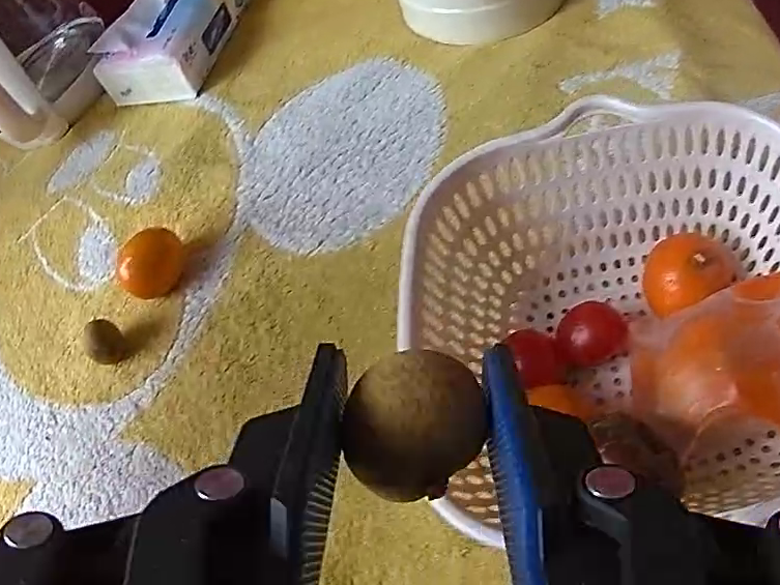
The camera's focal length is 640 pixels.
- Starting at the middle of the photo, does the path to the small fruit near (153, 258) head away from or towards the right border?
= away from
- If the photo were mistakenly rotated 180 degrees and then flipped top-to-bottom, which side of centre would the small fruit near (153, 258) be on, left or right?
= right
